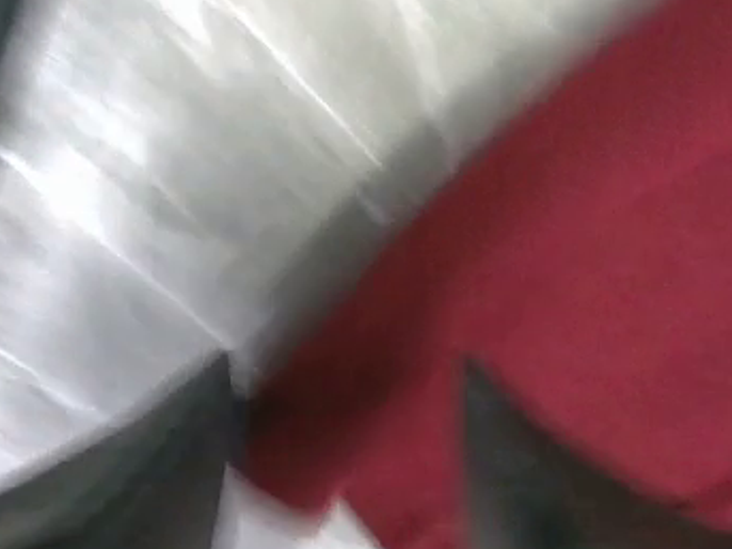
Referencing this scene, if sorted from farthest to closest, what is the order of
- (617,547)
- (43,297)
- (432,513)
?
(432,513)
(43,297)
(617,547)

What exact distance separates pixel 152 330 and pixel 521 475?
10.9 cm

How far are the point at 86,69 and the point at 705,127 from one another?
4.47 inches

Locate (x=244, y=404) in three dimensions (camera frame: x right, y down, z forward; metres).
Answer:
(-0.027, 0.029, 0.187)

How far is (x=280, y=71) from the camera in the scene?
6.10 inches

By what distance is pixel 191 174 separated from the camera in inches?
6.43

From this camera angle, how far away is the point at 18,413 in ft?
0.615

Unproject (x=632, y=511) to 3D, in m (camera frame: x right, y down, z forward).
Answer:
(0.025, 0.023, 0.080)

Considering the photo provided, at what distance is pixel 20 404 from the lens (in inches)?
7.34

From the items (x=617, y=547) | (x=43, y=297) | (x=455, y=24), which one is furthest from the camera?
(x=43, y=297)

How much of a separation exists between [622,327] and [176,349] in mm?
95

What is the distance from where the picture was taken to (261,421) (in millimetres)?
186

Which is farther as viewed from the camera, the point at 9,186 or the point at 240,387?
the point at 240,387

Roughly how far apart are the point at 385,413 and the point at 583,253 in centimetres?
5.3

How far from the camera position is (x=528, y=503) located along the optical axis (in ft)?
0.280

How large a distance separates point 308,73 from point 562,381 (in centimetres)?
8.4

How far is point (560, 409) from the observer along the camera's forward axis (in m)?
0.184

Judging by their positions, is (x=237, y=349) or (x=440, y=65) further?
(x=237, y=349)

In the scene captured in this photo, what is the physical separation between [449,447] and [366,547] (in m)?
0.052

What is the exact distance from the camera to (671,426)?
0.187 metres

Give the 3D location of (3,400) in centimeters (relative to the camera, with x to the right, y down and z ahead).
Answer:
(-8.0, 2.8, 18.6)

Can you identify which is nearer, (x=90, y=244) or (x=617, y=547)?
(x=617, y=547)

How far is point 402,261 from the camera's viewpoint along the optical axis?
0.168 m
